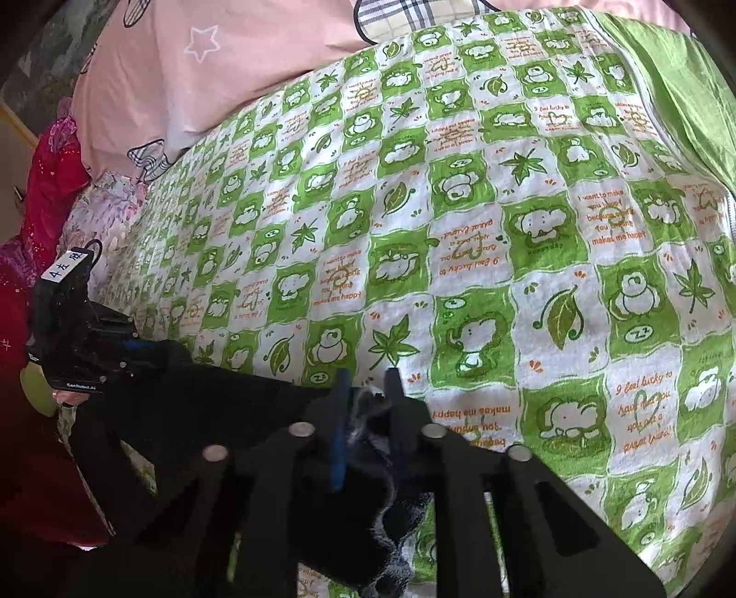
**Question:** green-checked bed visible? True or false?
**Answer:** True.

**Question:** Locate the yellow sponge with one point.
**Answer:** Not in this picture.

